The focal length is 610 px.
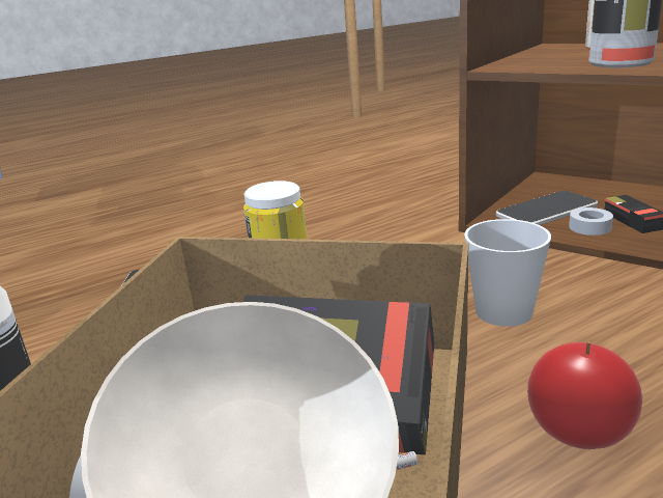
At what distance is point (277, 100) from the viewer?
6.567 ft

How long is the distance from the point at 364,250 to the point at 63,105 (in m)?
2.045

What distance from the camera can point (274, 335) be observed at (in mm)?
429

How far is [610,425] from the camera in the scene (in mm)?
441

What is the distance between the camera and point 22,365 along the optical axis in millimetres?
565

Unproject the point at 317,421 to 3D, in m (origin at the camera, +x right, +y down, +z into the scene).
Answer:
(-0.009, 0.117, 0.410)

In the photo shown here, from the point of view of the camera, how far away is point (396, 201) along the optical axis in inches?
40.47

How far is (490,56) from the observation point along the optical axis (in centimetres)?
84.1

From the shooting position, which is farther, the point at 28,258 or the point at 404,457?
the point at 28,258

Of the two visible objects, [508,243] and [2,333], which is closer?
[2,333]

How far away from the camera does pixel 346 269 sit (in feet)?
1.977

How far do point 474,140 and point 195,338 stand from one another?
1.864ft

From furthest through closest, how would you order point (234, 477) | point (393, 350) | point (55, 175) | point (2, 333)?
point (55, 175), point (2, 333), point (393, 350), point (234, 477)

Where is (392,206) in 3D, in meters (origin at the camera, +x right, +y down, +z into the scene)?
(0.101, -0.070, 1.007)

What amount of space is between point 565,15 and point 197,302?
28.71 inches

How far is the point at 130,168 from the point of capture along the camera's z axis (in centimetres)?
136.5

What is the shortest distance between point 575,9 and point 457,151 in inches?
15.27
